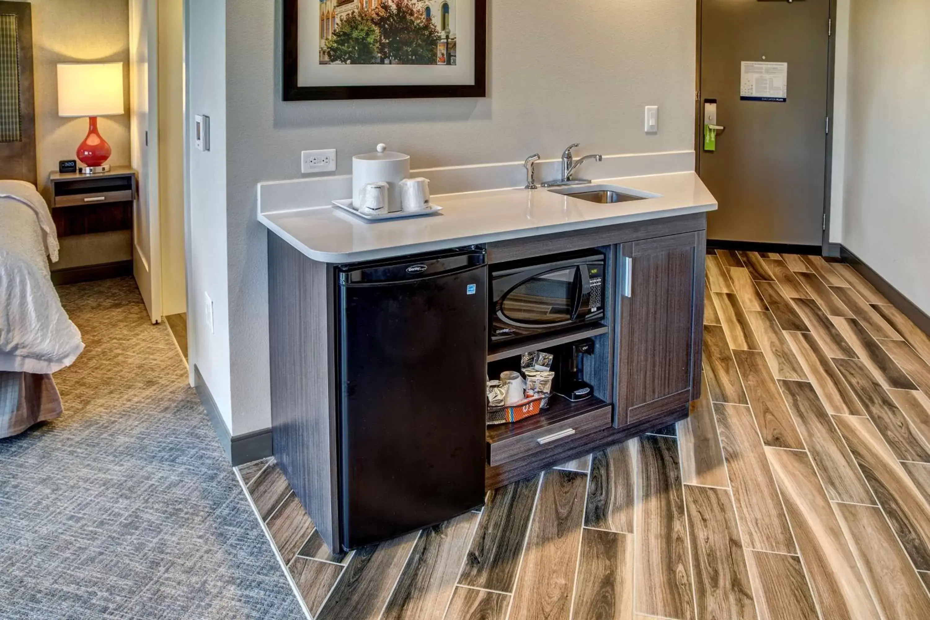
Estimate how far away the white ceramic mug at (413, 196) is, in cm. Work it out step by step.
Endpoints: (415, 177), (415, 211)
Physical size ≈ 10.4 cm
Size in the image = 211 − 177 = 34 px
Focal length ≈ 800 px
Distance from the camera = focal length × physical size ÷ size in the image = 800 × 10.4 ÷ 34 = 244.7 cm
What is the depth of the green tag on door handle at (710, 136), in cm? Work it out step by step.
Endpoints: (711, 124), (708, 152)
Physical size ≈ 19.5 cm
Size in the image = √((711 − 708)² + (152 − 124)²) = 28 px
Distance from the camera = focal length × physical size ÷ size in the image = 800 × 19.5 ÷ 28 = 557.1 cm
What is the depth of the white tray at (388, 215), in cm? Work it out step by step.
Endpoints: (332, 205), (439, 212)
Physical size ≈ 32.9 cm
Size in the image = √((439 − 332)² + (212 − 205)²) = 107 px
Distance from the camera = focal length × physical size ÷ size in the image = 800 × 32.9 ÷ 107 = 246.0 cm
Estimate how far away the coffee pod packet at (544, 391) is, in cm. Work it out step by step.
Endpoints: (548, 370), (541, 408)
Physical size ≈ 12.8 cm
Size in the image = √((548 − 541)² + (408 − 370)²) = 39 px
Distance from the camera = focal length × physical size ÷ size in the image = 800 × 12.8 ÷ 39 = 262.6 cm
